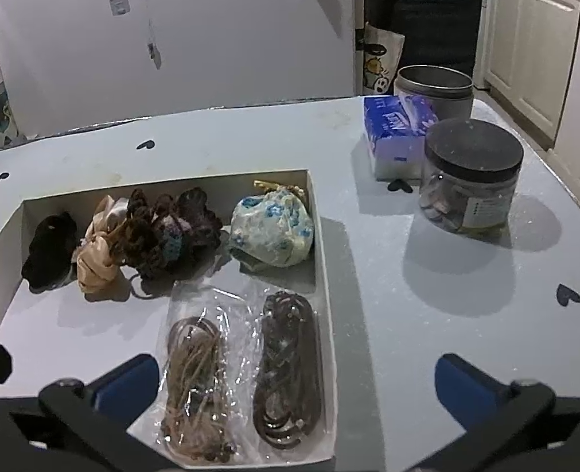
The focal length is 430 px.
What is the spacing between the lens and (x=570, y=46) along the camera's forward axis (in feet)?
4.823

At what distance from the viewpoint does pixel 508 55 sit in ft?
6.829

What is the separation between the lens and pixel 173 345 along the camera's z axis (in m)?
0.302

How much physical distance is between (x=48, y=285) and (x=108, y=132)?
0.342 metres

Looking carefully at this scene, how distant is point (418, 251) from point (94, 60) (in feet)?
3.882

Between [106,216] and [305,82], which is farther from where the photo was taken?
[305,82]

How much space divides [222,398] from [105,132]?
0.517 metres

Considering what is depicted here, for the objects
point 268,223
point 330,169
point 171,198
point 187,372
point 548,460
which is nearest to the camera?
point 548,460

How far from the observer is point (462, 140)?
1.219 feet

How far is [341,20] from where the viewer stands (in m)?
1.111

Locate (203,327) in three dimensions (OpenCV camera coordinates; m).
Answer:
(-0.065, 0.068, 0.312)

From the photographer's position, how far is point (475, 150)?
1.172ft

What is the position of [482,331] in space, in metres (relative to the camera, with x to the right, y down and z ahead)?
(0.147, 0.073, 0.298)

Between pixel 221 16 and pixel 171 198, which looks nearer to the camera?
pixel 171 198

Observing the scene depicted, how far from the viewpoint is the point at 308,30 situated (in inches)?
44.36

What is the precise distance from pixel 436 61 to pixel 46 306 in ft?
4.230

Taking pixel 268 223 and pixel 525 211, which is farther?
pixel 525 211

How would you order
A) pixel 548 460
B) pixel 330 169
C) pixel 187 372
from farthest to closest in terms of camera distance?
1. pixel 330 169
2. pixel 187 372
3. pixel 548 460

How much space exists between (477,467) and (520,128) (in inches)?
97.99

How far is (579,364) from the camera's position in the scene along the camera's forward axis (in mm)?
261

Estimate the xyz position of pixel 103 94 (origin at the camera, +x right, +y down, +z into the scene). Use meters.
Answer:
(-0.589, -0.450, 1.207)

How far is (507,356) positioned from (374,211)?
197mm

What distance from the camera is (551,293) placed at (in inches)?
12.53
